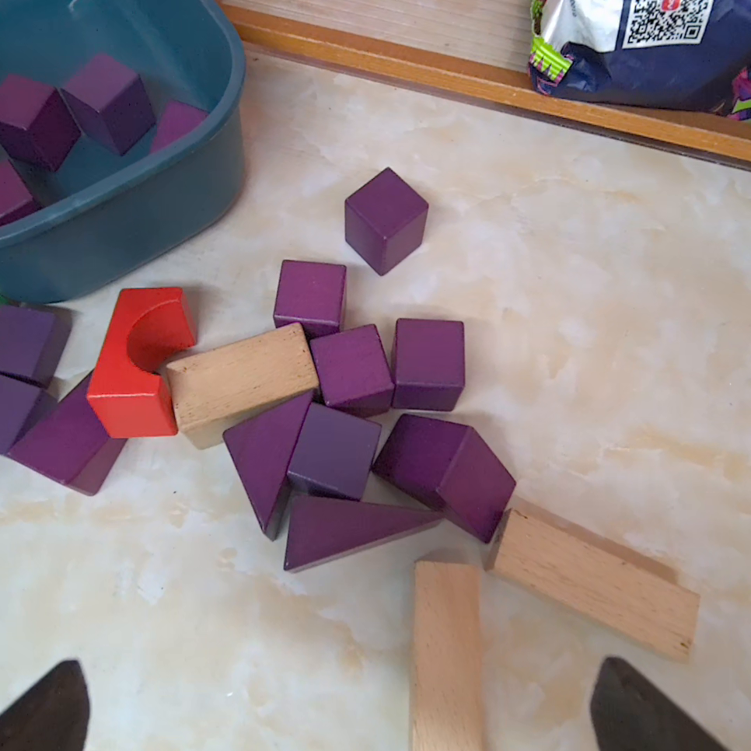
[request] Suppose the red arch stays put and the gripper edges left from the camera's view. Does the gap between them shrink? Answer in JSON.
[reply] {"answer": "yes"}
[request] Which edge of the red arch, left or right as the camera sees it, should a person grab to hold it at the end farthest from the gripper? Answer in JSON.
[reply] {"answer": "left"}
